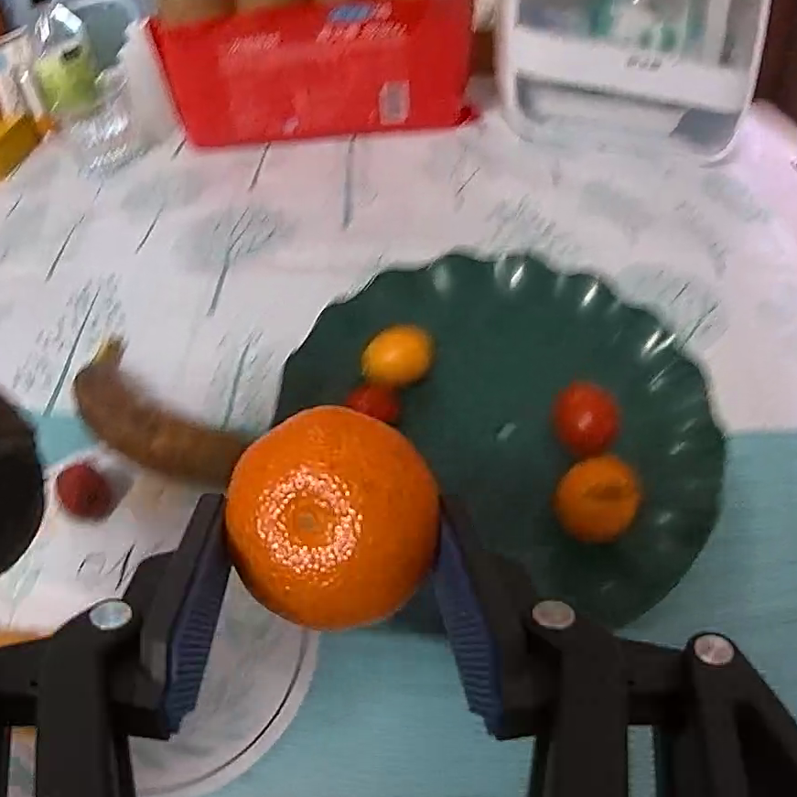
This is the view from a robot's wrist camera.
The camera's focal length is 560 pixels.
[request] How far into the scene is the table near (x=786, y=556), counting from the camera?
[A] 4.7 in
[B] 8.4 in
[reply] [B]
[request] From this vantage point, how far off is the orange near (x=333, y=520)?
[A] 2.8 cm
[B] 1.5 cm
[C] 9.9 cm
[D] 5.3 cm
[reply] [C]
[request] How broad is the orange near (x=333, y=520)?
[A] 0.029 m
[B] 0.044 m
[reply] [B]
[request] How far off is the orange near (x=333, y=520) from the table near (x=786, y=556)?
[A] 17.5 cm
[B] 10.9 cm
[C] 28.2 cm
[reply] [C]
